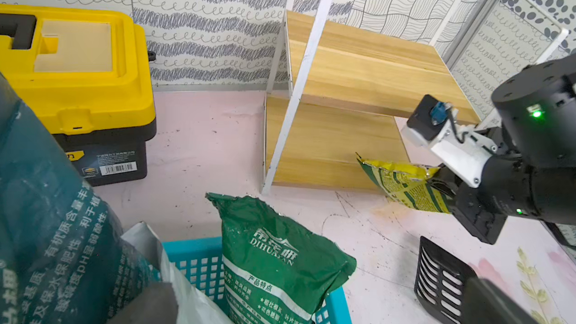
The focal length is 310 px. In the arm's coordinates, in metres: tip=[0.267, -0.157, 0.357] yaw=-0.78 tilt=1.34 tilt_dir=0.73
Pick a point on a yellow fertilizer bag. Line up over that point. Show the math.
Yellow fertilizer bag: at (403, 182)
Going straight down, the gripper lands: below the picture
Gap right in the picture ≈ 0.165 m
Gap up in the picture ≈ 0.226 m
Picture right, in the arm's axes = (cos(yaw), sin(yaw)) = (cos(-0.78), sin(-0.78)) = (0.711, -0.703)
Picture up, in the arm's axes = (-sin(yaw), cos(yaw)) = (0.703, 0.711)
Move = gap right × picture right + gap up × picture up = 0.165 × (0.711, -0.703) + 0.226 × (0.703, 0.711) = (0.276, 0.045) m
New position = tip + move = (0.267, -0.157) + (0.276, 0.045) = (0.543, -0.112) m
Distance to move = √(0.276² + 0.045²) = 0.280 m
Lined up before moving (within 0.02 m)? 0.280 ≥ 0.02, so no
